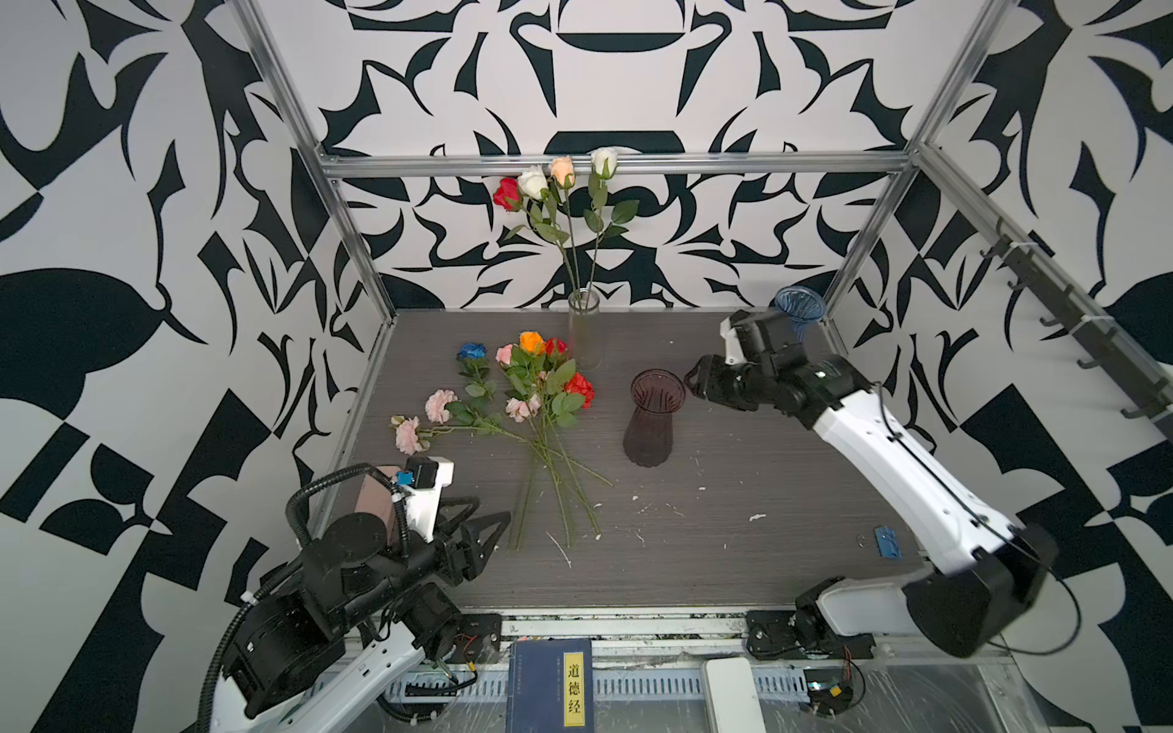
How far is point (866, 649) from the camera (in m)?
0.736
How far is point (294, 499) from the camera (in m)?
0.393
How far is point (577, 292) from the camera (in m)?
1.000
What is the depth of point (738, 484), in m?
0.935
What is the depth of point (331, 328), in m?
1.031
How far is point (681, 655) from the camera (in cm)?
74.1
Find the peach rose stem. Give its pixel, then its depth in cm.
(562, 170), 88.4 cm
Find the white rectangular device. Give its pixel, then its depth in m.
(731, 692), 0.664 m
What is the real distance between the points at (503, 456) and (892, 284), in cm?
94.0
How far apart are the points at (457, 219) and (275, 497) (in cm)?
81.3
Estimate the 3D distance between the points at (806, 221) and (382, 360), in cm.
109.7
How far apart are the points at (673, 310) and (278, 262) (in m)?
0.920
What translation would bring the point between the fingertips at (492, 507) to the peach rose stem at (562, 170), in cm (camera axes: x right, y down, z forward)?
8.1, -56.2, 25.7
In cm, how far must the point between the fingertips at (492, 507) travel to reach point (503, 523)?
4.0
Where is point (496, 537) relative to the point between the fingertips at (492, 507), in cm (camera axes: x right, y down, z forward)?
1.4, 2.3, -4.4
